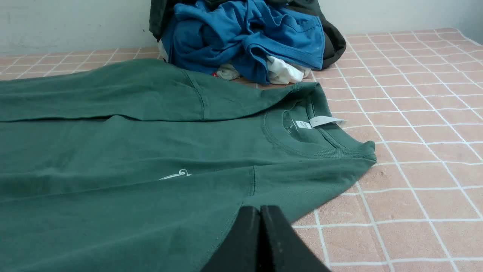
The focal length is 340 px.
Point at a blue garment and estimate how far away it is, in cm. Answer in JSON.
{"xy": [247, 31], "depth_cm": 50.5}
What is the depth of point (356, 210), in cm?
31.0
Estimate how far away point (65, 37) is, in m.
0.71
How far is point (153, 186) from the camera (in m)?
0.35
